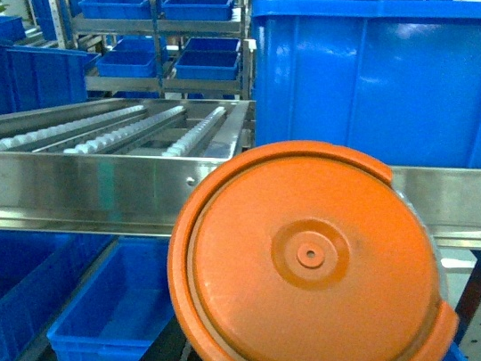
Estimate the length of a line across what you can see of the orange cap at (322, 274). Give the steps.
Real size ≈ 4.8 cm
Endpoints: (181, 325), (427, 238)
Size in the image = √((427 − 181)² + (325 − 238)²) = 261 px
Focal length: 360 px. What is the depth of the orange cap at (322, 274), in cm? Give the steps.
Depth = focal length × real size / size in the image = 360 × 4.8 / 261 = 6.6 cm
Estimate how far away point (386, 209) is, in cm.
6.5
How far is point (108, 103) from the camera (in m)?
1.12
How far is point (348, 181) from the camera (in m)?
0.07
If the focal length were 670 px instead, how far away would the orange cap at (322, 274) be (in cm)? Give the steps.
Depth = focal length × real size / size in the image = 670 × 4.8 / 261 = 12.3 cm
